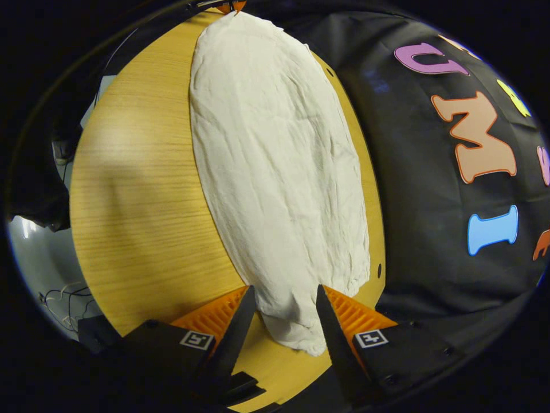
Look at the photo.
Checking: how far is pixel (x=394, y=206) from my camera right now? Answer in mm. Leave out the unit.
589
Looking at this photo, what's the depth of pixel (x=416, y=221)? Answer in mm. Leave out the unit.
519
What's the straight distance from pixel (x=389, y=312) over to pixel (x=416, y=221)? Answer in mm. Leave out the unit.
485
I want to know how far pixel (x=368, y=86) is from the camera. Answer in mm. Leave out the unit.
567
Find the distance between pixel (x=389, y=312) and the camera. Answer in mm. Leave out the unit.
572
